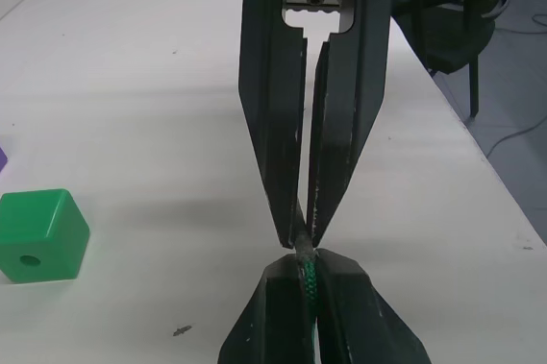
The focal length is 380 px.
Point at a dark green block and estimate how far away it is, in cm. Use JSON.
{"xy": [36, 235], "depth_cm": 14.7}
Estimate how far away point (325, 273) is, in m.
0.082
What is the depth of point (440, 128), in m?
0.242
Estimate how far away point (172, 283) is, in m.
0.163
